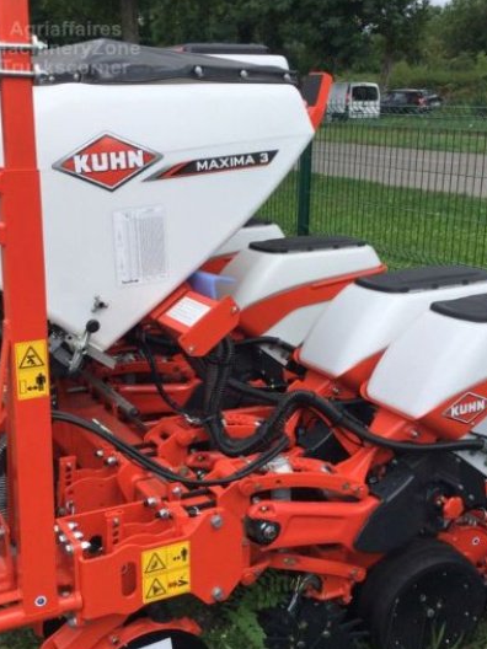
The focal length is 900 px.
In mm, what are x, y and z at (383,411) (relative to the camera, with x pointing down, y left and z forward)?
(286, -459, 2980)

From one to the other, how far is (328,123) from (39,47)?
4796 mm

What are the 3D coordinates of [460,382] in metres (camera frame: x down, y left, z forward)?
(0.18, -0.67, 2.79)

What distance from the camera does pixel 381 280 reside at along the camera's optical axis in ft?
10.9

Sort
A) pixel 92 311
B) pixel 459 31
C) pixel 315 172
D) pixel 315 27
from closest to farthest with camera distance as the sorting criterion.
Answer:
pixel 92 311
pixel 315 172
pixel 315 27
pixel 459 31

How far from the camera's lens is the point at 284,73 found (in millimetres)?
3223

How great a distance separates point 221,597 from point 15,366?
96cm

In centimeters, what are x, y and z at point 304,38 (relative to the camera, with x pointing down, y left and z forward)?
(-837, -177, 2641)

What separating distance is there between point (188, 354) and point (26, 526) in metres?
0.85

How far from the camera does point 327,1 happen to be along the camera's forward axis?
1010 inches

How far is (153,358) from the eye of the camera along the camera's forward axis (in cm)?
323

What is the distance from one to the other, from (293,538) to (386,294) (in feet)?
3.27

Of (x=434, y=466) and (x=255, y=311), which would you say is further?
(x=255, y=311)

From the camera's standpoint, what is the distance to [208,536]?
2.52 meters

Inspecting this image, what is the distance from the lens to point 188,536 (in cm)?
248

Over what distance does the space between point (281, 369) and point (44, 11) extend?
11.7 metres

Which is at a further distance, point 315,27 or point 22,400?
point 315,27

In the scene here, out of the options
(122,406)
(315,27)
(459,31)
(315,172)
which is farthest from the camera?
(459,31)

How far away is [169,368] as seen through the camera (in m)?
3.51

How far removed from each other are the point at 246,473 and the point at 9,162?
3.84 ft

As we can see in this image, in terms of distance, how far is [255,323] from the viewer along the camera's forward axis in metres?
3.56

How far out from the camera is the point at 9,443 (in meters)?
2.27

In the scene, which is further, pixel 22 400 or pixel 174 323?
pixel 174 323
